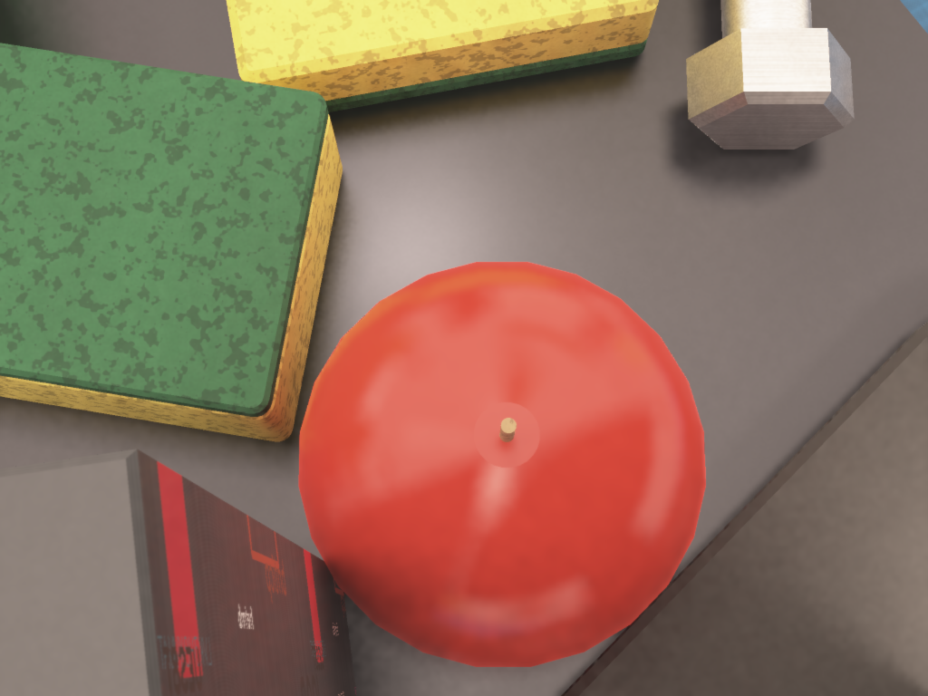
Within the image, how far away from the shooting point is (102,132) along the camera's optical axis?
278 millimetres

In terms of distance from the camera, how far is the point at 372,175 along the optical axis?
318 millimetres

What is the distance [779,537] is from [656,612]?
3.0cm

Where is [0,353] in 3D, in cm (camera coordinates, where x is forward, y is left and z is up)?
(26.9, 8.9, -0.1)

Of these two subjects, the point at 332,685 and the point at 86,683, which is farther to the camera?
the point at 332,685

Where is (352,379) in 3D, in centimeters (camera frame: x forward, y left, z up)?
(24.7, 2.0, -0.6)

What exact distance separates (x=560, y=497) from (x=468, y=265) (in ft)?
0.167

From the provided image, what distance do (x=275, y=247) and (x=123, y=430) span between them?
0.063 m

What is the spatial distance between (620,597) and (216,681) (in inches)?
4.83

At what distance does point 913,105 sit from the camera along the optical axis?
0.322m

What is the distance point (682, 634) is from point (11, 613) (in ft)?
0.652

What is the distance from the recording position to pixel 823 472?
11.59 inches

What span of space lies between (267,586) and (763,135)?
0.577 ft

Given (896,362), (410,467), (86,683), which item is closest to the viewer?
(86,683)

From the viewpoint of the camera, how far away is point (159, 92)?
280 millimetres

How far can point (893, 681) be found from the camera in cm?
28.5

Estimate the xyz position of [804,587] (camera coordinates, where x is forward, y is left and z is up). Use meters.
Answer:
(0.289, -0.070, -0.049)

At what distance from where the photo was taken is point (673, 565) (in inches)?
10.03

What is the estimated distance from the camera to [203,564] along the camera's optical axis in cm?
13.6

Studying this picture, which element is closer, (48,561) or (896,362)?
(48,561)

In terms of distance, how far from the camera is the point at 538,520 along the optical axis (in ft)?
0.766

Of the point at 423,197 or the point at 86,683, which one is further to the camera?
the point at 423,197

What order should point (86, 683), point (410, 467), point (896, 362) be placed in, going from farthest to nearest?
point (896, 362)
point (410, 467)
point (86, 683)
